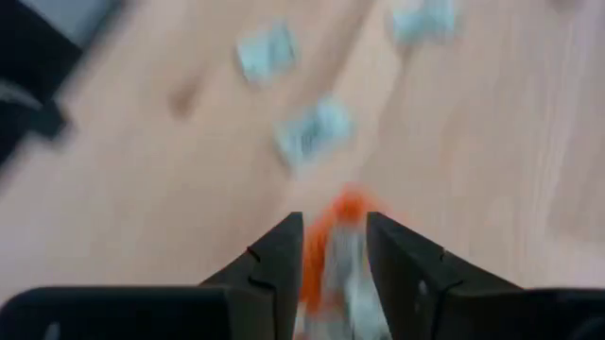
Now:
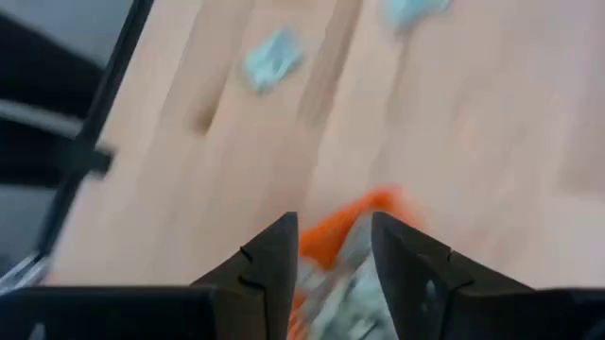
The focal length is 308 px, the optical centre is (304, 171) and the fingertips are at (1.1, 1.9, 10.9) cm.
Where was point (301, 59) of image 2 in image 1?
[297, 57]
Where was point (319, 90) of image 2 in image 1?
[314, 90]
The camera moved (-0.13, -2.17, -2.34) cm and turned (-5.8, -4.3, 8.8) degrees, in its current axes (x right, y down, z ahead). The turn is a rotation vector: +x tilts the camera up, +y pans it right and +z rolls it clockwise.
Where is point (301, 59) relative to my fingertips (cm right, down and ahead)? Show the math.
Match in image 1: (297, 57)
Lens distortion: small
Corrected for the turn = (297, 57) rotated by (5.8, 4.3, -8.8) degrees = (300, 21)
Disparity in y = 21 - 59 = -38 px
Pixels from centre = 21 - 171 = -150 px
Depth = (focal length · move down - pixels from centre · move ahead) / disparity = (308 · (-2.17) - (-150) · (-2.34)) / (-38) = (-668.36 - 351) / (-38) = -1019.36 / (-38) = 26.8 cm
Right of the camera = (x - centre x) · depth / focal length = (301 - 304) · 26.8 / 308 = -0.3 cm
Down from the camera = (y - centre y) · depth / focal length = (59 - 171) · 26.8 / 308 = -9.7 cm
Offset = (right, down, depth) - fingertips = (-0.3, -9.7, 26.8) - (1.1, 1.9, 10.9) = (-1.4, -11.6, 15.9) cm
Would the fingertips close on that exact spot? no
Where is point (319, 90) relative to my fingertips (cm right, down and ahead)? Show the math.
Match in image 1: (314, 90)
Lens distortion: small
Corrected for the turn = (314, 90) rotated by (5.8, 4.3, -8.8) degrees = (322, 53)
Disparity in y = 53 - 90 = -37 px
Pixels from centre = 53 - 171 = -118 px
Depth = (focal length · move down - pixels from centre · move ahead) / disparity = (308 · (-2.17) - (-118) · (-2.34)) / (-37) = (-668.36 - 276.12) / (-37) = -944.48 / (-37) = 25.5 cm
Right of the camera = (x - centre x) · depth / focal length = (319 - 304) · 25.5 / 308 = 1.2 cm
Down from the camera = (y - centre y) · depth / focal length = (90 - 171) · 25.5 / 308 = -6.7 cm
Offset = (right, down, depth) - fingertips = (1.2, -6.7, 25.5) - (1.1, 1.9, 10.9) = (0.1, -8.6, 14.6) cm
Would the fingertips close on that exact spot? no
